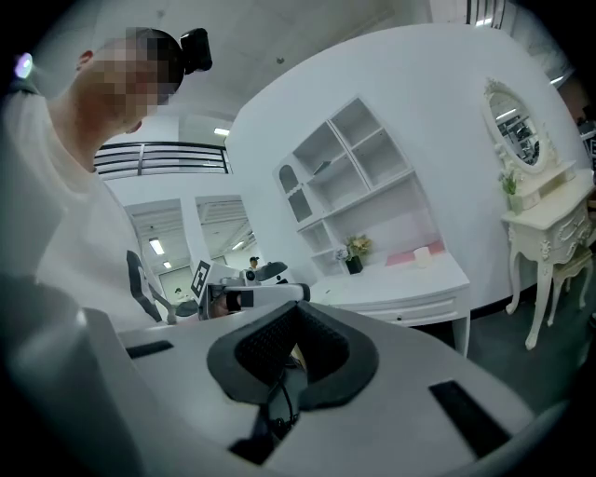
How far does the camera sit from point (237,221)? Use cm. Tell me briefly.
Estimated at 376.1 centimeters.
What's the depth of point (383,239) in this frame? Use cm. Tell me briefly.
Looks like 100.0 centimeters.
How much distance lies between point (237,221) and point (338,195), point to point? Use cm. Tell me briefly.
329.6 centimeters
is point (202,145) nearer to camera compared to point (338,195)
no
